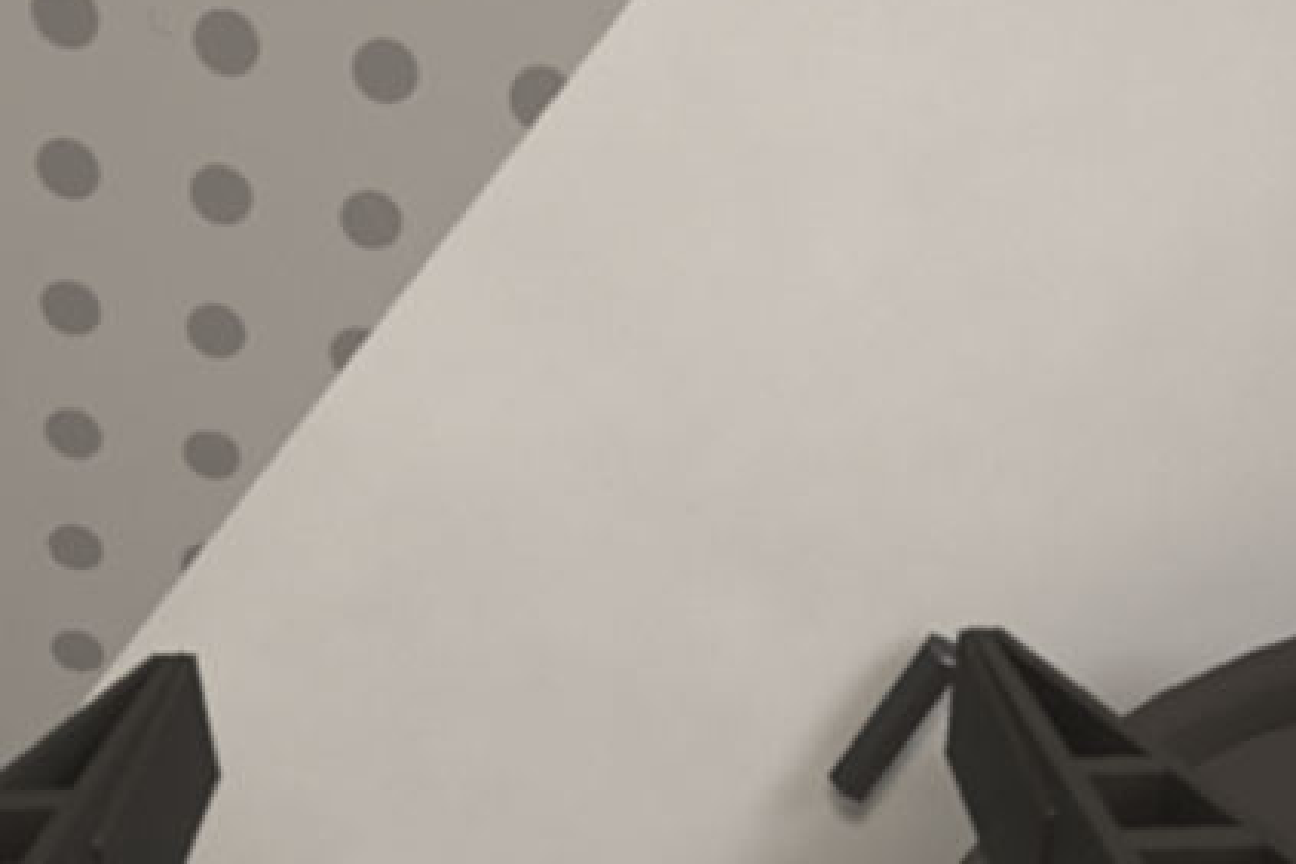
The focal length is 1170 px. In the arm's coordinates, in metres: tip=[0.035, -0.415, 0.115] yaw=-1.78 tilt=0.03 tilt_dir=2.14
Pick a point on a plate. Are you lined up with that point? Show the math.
Plate: at (1269, 752)
Going straight down, the gripper lands at: (592, 406)
Gap right in the image ≈ 0.112 m
Gap up in the image ≈ -0.065 m
Image right, in the arm's axes = (cos(yaw), sin(yaw)) = (cos(-1.78), sin(-1.78)) = (-0.208, -0.978)
Image up, in the arm's axes = (-sin(yaw), cos(yaw)) = (0.978, -0.208)
Move = gap right × image right + gap up × image up = 0.112 × (-0.208, -0.978) + (-0.065) × (0.978, -0.208) = (-0.087, -0.096) m
New position = tip + move = (0.035, -0.415) + (-0.087, -0.096) = (-0.052, -0.511) m
Distance to move = √((-0.087)² + (-0.096)²) = 0.130 m
Lined up (within 0.02 m)? 0.130 ≥ 0.02, so no
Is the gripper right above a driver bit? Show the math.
Driver bit: at (896, 718)
Going straight down, the gripper lands at: (592, 406)
Gap right in the image ≈ 0.048 m
Gap up in the image ≈ -0.054 m
Image right, in the arm's axes = (cos(yaw), sin(yaw)) = (cos(-1.78), sin(-1.78)) = (-0.208, -0.978)
Image up, in the arm's axes = (-sin(yaw), cos(yaw)) = (0.978, -0.208)
Move = gap right × image right + gap up × image up = 0.048 × (-0.208, -0.978) + (-0.054) × (0.978, -0.208) = (-0.063, -0.036) m
New position = tip + move = (0.035, -0.415) + (-0.063, -0.036) = (-0.028, -0.451) m
Distance to move = √((-0.063)² + (-0.036)²) = 0.073 m
Lined up (within 0.02 m)? 0.073 ≥ 0.02, so no
